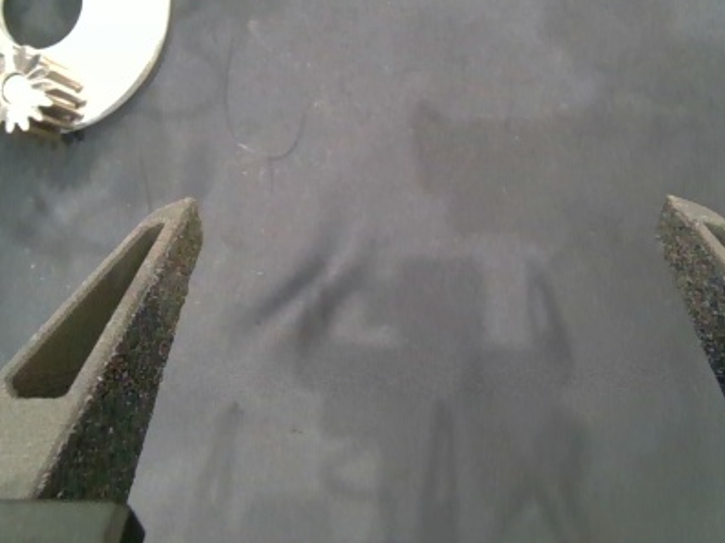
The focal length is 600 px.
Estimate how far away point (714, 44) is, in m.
0.28
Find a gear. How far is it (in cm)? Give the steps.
Position in the image: (30, 103)
Edge pixels: (24, 131), (38, 54)
Size in the image = sqrt((38 - 24)^2 + (131 - 54)^2) = 78 px
Real size ≈ 4.1 cm
Distance = focal length * real size / size in the image = 600 * 4.1 / 78 = 31.5 cm
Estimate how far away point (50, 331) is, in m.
0.09
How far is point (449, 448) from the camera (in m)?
0.29
